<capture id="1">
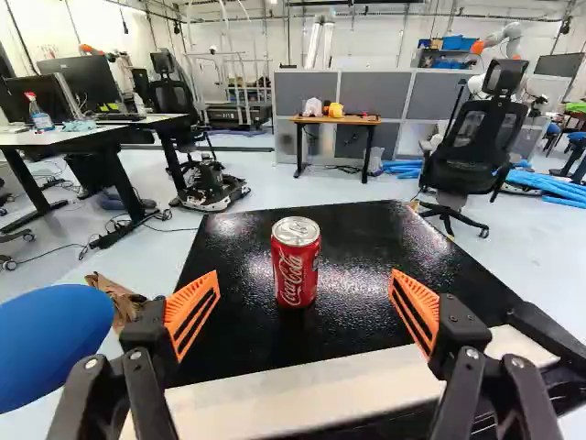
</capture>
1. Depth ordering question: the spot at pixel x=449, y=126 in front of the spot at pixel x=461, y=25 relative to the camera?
yes
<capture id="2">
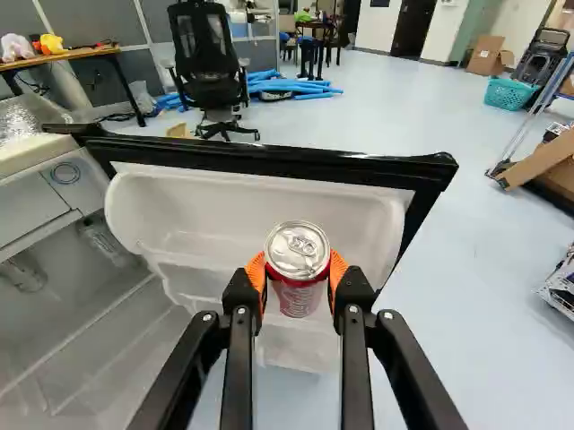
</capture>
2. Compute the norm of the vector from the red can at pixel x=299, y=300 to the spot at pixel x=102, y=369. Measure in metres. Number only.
0.62
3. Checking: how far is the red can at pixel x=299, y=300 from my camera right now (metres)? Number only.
0.20
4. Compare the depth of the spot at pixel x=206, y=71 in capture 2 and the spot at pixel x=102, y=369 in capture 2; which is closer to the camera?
spot at pixel x=102, y=369 in capture 2
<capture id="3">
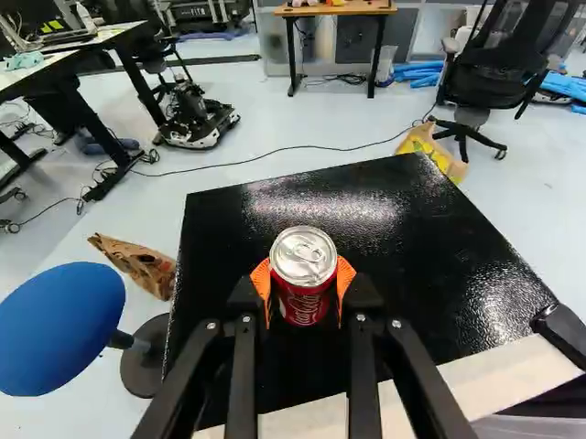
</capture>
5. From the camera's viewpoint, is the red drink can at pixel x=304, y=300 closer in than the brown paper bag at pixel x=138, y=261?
yes
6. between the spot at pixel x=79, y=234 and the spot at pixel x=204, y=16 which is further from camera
spot at pixel x=204, y=16
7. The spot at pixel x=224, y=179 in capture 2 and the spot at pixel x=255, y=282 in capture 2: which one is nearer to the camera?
spot at pixel x=255, y=282 in capture 2
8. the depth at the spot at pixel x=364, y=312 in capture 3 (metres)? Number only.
0.13
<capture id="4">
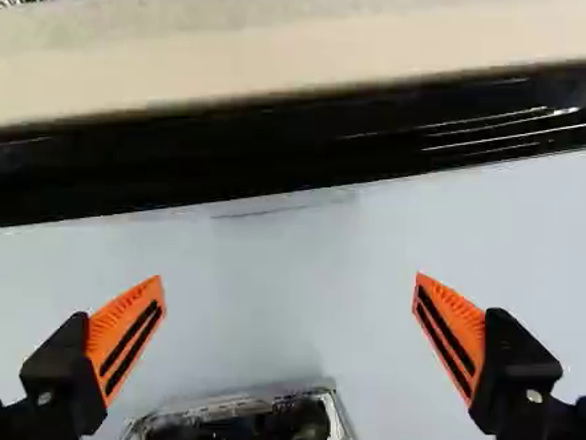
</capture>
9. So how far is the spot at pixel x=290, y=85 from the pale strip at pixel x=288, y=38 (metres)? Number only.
0.02
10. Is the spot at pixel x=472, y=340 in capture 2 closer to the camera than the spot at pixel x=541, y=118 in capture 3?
yes
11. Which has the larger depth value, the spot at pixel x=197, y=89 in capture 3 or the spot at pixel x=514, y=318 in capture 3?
spot at pixel x=197, y=89 in capture 3
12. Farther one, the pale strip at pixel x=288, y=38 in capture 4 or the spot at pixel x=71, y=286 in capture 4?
spot at pixel x=71, y=286 in capture 4
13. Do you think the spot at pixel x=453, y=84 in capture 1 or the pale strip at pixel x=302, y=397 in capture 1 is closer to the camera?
pale strip at pixel x=302, y=397 in capture 1
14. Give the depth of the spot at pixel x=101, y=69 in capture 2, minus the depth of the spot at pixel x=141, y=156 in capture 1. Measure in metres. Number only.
-1.46
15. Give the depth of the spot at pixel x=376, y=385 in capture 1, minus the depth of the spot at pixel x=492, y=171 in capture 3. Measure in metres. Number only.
-1.36
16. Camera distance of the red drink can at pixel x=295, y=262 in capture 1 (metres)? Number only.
0.24
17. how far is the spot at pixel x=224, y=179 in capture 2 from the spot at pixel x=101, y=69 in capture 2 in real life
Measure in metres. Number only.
3.23
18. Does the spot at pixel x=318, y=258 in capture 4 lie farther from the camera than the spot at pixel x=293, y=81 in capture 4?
yes
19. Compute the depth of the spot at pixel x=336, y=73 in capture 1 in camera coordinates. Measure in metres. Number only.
2.61
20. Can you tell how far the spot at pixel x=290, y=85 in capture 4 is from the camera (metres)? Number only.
0.14
